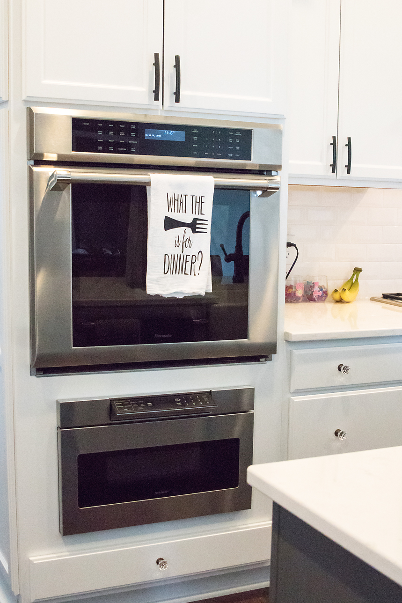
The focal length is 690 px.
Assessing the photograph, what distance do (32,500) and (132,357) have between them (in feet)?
1.69

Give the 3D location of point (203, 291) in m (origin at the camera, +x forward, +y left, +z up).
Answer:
(2.07, -0.01, 0.03)

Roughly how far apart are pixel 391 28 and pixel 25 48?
1522 millimetres

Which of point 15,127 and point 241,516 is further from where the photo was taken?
point 241,516

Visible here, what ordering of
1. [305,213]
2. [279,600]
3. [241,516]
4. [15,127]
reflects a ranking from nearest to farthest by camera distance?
[279,600]
[15,127]
[241,516]
[305,213]

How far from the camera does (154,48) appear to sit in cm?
200

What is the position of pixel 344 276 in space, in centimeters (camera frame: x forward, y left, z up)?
(317, -66, 11)

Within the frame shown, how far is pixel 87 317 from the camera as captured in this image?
6.53ft

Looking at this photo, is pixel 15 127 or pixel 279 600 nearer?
pixel 279 600

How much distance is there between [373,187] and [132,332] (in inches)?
50.9

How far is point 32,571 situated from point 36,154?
1216 mm

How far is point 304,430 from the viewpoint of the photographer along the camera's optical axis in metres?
2.34

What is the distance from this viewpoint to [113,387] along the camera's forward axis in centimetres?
207

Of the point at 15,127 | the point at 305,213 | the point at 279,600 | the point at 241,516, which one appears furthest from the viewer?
the point at 305,213

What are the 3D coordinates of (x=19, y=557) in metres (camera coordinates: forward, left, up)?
(2.02, 0.54, -0.76)

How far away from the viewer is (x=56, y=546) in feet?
6.77

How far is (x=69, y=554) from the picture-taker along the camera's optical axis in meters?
2.07

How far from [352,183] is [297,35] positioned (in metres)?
0.60

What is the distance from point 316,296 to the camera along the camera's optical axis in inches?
120

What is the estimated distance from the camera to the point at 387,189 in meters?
3.29

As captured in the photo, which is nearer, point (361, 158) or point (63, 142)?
point (63, 142)

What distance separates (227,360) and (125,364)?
343 millimetres

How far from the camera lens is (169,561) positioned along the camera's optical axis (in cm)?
219
